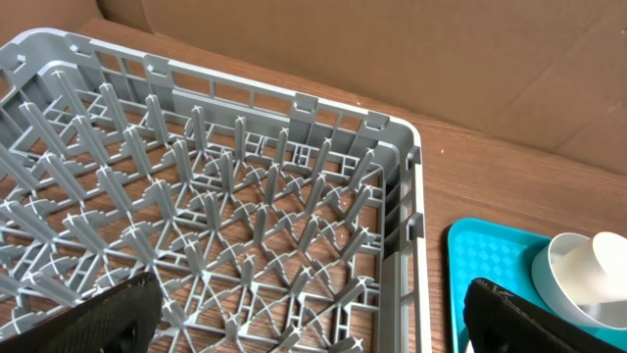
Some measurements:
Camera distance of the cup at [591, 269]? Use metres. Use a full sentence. From where the picture was taken, the cup at [591, 269] is about 0.368 m away.
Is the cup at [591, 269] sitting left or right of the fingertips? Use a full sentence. Relative to the gripper, the cup at [591, 269] is on the right.
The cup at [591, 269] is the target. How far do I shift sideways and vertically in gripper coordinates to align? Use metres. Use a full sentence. To center the cup at [591, 269] on the tool axis, the gripper moves 0.324 m right and 0.186 m down.
